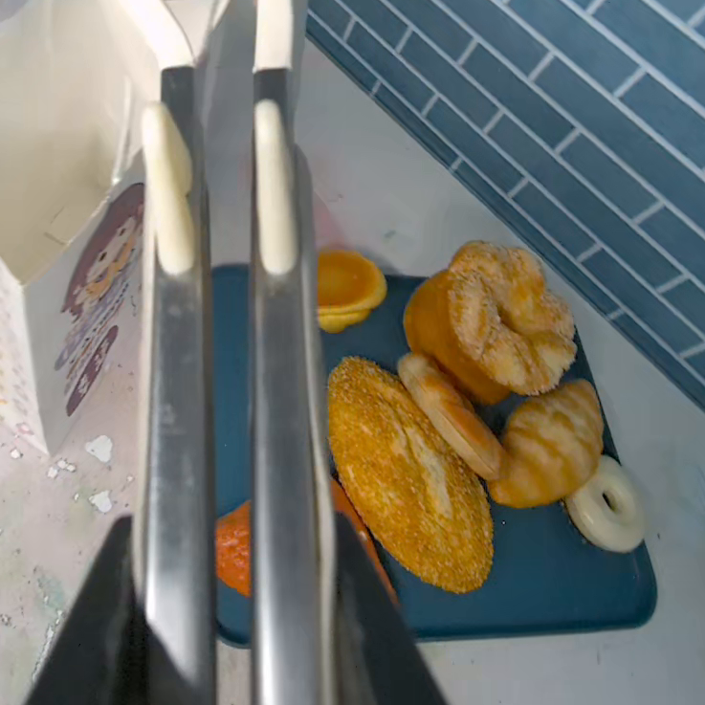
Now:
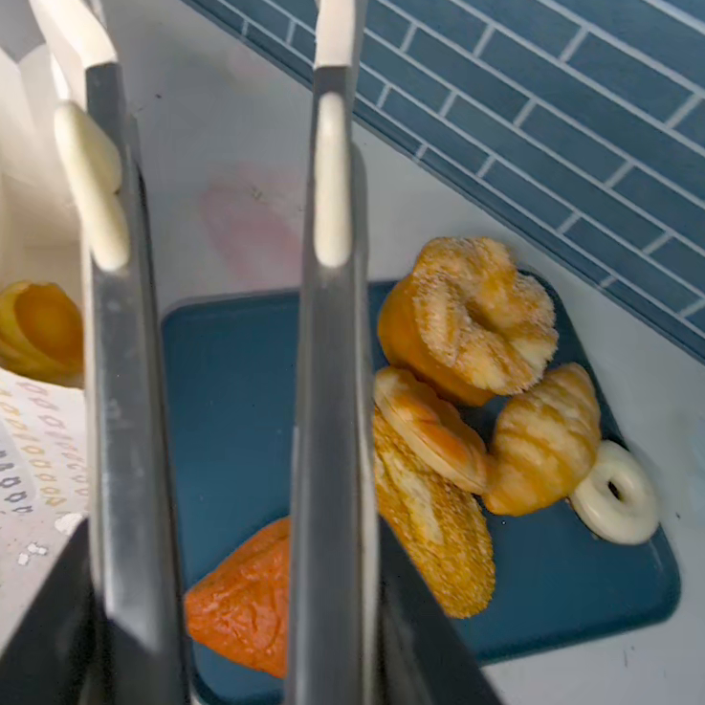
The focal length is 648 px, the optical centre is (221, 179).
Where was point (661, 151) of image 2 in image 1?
[693, 196]
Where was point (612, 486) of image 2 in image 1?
[606, 497]
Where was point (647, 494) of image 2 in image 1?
[637, 509]
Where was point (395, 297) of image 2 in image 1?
[427, 291]
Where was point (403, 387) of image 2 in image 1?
[431, 371]
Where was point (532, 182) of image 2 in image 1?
[561, 208]
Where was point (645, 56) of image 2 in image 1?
[696, 104]
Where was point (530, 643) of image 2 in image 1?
[515, 627]
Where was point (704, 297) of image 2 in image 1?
out of view
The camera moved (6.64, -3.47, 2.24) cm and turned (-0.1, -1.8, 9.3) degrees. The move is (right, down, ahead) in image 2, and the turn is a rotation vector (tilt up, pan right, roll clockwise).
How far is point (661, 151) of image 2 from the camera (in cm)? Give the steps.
Same point in image 1: (693, 196)
Lens distortion: small
Without the rotation = (693, 196) rotated by (0.1, 1.8, -9.3) degrees = (721, 115)
Disparity in x = 721 - 661 = 60 px
Pixels from centre = 721 - 221 = 500 px
Depth = (focal length * move right - pixels from centre * move ahead) / disparity = (648 * 6.64 - 500 * 2.24) / 60 = (4302.72 - 1120) / 60 = 3182.72 / 60 = 53.0 cm
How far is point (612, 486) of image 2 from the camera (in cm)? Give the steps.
Same point in image 1: (606, 497)
Lens distortion: small, but non-square pixels can throw off triangulation
Depth: about 51.7 cm
